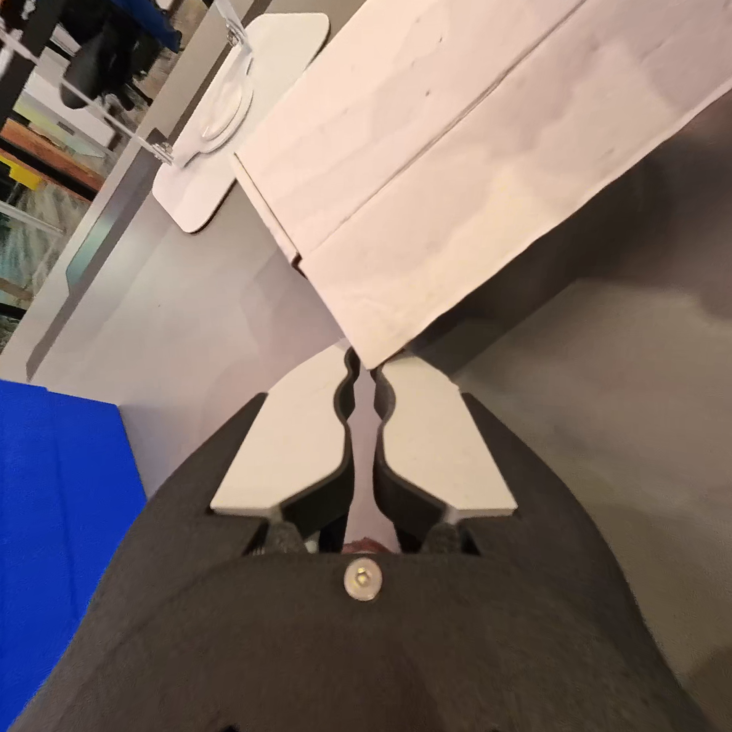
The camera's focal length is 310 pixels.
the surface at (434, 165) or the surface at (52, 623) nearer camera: the surface at (434, 165)
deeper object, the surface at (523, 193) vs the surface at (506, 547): the surface at (523, 193)
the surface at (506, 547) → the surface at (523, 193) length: 9.7 cm
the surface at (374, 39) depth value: 13.4 cm
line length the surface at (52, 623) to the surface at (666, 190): 32.0 cm
